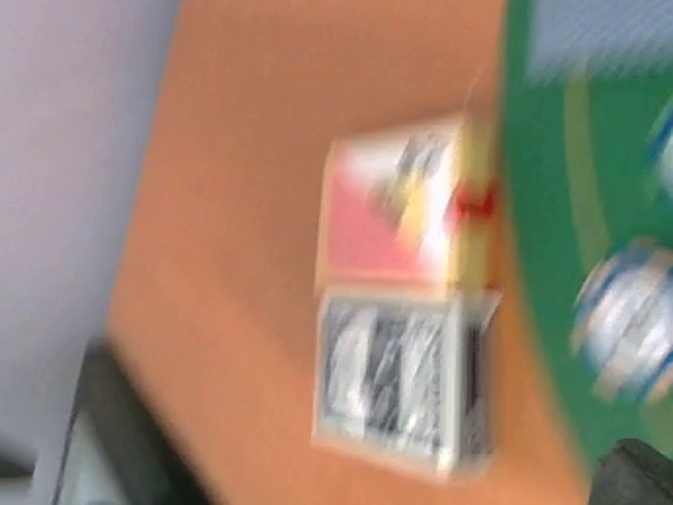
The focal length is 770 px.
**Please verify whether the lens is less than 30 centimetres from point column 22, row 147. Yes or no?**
No

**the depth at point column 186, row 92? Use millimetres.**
559 millimetres

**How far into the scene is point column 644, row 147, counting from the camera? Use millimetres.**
254 millimetres

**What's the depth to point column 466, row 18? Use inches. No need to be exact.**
13 inches

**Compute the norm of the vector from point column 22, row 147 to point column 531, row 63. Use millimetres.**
457 millimetres

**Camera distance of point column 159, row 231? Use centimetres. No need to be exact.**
57 centimetres

